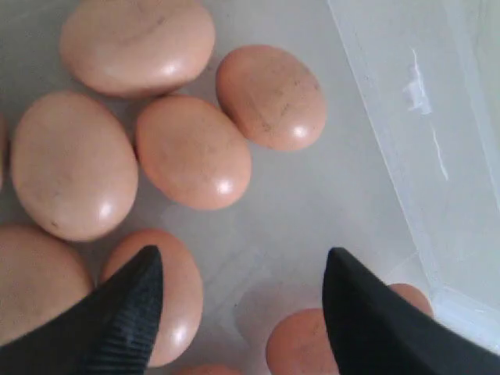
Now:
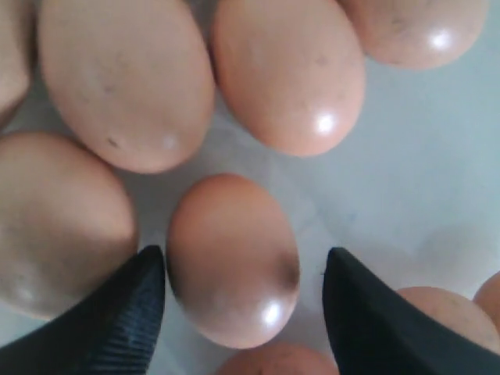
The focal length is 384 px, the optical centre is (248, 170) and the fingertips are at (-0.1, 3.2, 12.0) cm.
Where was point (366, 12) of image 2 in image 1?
[244, 119]
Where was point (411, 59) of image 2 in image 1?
[279, 146]
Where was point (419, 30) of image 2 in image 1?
[281, 129]
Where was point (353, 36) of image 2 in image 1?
[238, 132]
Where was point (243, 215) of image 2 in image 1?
[167, 258]
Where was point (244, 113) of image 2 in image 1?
[163, 188]
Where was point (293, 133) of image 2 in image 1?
[203, 195]
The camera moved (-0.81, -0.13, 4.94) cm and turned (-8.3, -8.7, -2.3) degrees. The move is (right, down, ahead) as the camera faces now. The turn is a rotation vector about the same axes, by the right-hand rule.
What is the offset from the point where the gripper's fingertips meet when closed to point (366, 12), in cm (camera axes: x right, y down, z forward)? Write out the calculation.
Match in image 1: (244, 119)
Lens distortion: small
Without the rotation = (244, 119) rotated by (8.3, 8.7, 2.3) degrees = (307, 61)
Shift in x = 307 − 366 = -59 px
Pixels from centre = 307 − 248 = 59 px
Depth = (focal length × move right − pixels from centre × move ahead) / shift = (384 × (-0.81) − 59 × 4.94) / (-59) = (-311.04 − 291.46) / (-59) = -602.5 / (-59) = 10.2 cm
Right of the camera = (x − centre x) × depth / focal length = (366 − 248) × 10.2 / 384 = 3.1 cm
Down from the camera = (y − centre y) × depth / focal length = (12 − 170) × 10.2 / 384 = -4.2 cm
From the fingertips = (right, down, depth) − fingertips = (3.1, -4.2, 10.2) − (-0.1, 3.2, 12.0) = (3.2, -7.4, -1.8) cm
Would the fingertips close on that exact spot? no
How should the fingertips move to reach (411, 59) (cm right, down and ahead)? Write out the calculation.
Match in image 1: (279, 146)
Lens distortion: small
Without the rotation = (279, 146) rotated by (8.3, 8.7, 2.3) degrees = (342, 90)
Shift in x = 342 − 411 = -69 px
Pixels from centre = 342 − 248 = 94 px
Depth = (focal length × move right − pixels from centre × move ahead) / shift = (384 × (-0.81) − 94 × 4.94) / (-69) = (-311.04 − 464.36) / (-69) = -775.4 / (-69) = 11.2 cm
Right of the camera = (x − centre x) × depth / focal length = (411 − 248) × 11.2 / 384 = 4.8 cm
Down from the camera = (y − centre y) × depth / focal length = (59 − 170) × 11.2 / 384 = -3.2 cm
From the fingertips = (right, down, depth) − fingertips = (4.8, -3.2, 11.2) − (-0.1, 3.2, 12.0) = (4.9, -6.4, -0.8) cm
Would the fingertips close on that exact spot? no
